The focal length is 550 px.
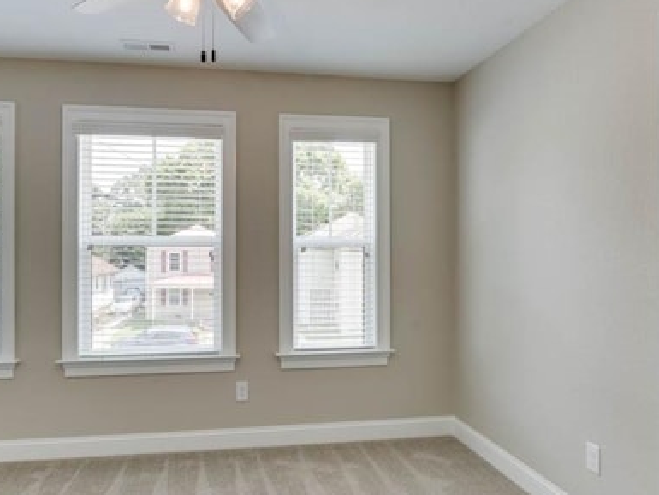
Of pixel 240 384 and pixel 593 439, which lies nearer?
pixel 593 439

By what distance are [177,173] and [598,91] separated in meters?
2.45

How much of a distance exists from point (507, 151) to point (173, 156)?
2.09 meters

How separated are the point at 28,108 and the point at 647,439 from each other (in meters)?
3.70

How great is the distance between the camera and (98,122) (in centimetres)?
344

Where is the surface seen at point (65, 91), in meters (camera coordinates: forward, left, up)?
(3.40, 1.67, 0.98)

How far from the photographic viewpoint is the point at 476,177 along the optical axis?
3675 mm

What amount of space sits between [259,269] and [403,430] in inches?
59.0

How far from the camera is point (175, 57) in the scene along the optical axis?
339cm

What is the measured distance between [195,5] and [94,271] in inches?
87.1

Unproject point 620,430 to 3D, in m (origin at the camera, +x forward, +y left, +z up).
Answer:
(2.41, -1.23, -0.78)

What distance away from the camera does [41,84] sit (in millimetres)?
3374

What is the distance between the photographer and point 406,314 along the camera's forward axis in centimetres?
392

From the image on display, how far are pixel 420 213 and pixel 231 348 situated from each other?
1.61 m

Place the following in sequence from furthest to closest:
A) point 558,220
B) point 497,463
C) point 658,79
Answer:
point 497,463 > point 558,220 > point 658,79

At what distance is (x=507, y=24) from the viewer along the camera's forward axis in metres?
2.99

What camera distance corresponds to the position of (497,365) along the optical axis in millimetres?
3423

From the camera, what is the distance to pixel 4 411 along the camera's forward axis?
334 cm

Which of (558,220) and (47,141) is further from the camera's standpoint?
(47,141)

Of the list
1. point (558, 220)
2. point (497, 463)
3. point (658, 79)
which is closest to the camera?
point (658, 79)

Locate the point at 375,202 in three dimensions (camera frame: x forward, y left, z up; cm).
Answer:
(387, -32, 31)

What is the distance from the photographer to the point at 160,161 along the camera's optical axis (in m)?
3.55
